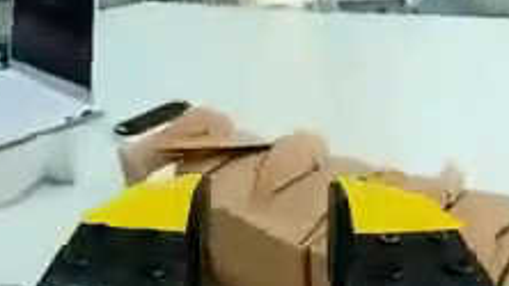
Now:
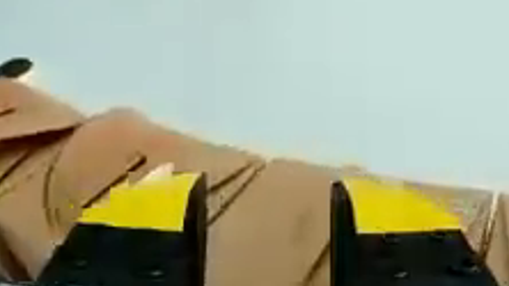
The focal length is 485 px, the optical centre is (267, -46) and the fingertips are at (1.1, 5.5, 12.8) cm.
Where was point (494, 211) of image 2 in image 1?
out of view
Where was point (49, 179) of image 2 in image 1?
[257, 182]
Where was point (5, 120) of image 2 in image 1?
[206, 138]
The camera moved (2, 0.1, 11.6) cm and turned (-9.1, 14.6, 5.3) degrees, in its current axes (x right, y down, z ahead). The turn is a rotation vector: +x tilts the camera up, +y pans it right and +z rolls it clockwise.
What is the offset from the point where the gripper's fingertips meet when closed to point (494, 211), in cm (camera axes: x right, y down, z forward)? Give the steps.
In image 1: out of view, so can't triangulate
Depth by eye: about 14.1 cm
Right of the camera: about 8.1 cm
Down from the camera: about 9.2 cm
From the fingertips = (right, down, depth) - fingertips = (8.1, 9.2, 14.1) - (1.1, 5.5, 12.8) = (7.0, 3.7, 1.3) cm
Between the fingers? no
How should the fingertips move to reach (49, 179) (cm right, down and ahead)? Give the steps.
In image 1: (257, 182)
Lens distortion: too large to triangulate
Depth by eye: about 16.1 cm
Right of the camera: about -8.6 cm
Down from the camera: about 8.8 cm
From the fingertips = (right, down, depth) - fingertips = (-8.6, 8.8, 16.1) - (1.1, 5.5, 12.8) = (-9.7, 3.3, 3.3) cm
Between the fingers? no
